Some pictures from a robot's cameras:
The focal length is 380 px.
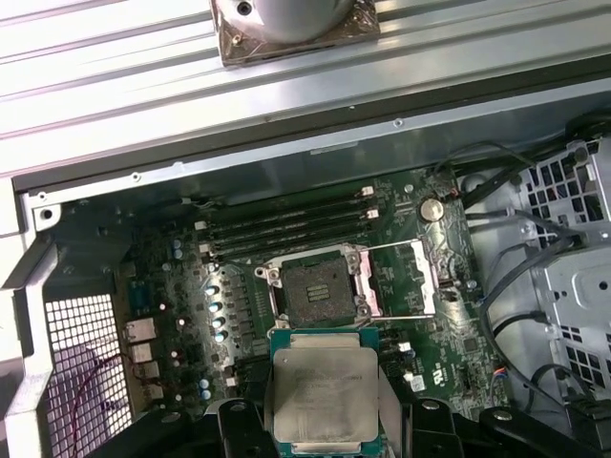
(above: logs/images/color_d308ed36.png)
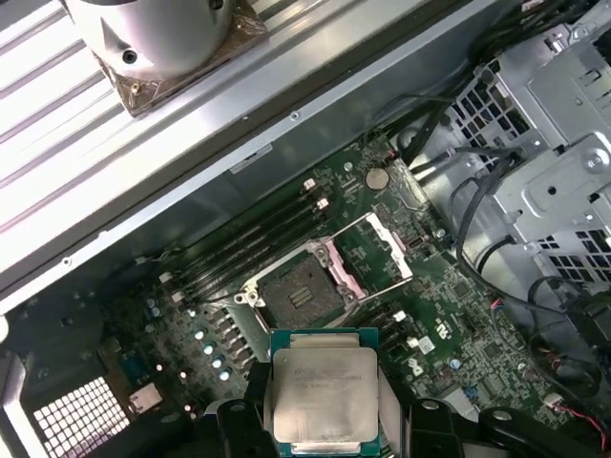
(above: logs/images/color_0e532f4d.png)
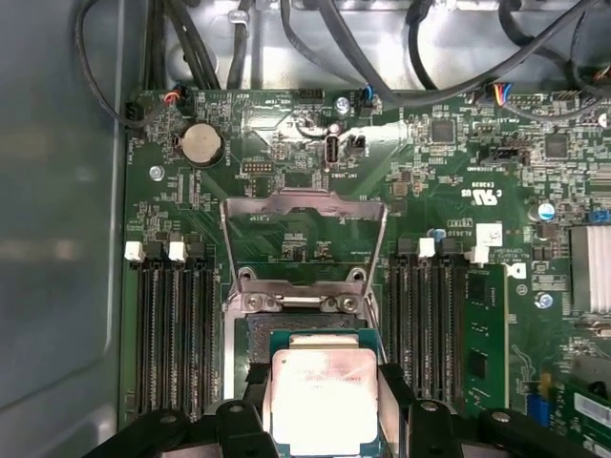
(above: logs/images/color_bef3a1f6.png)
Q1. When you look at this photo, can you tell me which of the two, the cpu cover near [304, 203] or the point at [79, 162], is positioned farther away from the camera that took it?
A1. The cpu cover near [304, 203]

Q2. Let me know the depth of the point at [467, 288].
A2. About 177 millimetres

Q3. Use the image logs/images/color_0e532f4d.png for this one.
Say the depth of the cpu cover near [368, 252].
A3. About 336 millimetres

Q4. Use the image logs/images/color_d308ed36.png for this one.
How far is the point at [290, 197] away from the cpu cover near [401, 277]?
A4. About 121 millimetres

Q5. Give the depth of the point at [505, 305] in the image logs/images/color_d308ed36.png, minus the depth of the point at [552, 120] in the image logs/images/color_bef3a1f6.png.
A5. 163 millimetres

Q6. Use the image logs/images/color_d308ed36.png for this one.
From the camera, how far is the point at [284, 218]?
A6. About 339 millimetres

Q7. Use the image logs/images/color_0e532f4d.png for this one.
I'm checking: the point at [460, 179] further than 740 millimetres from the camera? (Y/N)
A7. N

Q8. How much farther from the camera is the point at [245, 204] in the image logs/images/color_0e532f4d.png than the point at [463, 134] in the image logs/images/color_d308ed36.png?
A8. 66 millimetres

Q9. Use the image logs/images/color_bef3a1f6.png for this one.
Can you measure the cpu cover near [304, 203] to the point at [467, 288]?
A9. About 88 millimetres

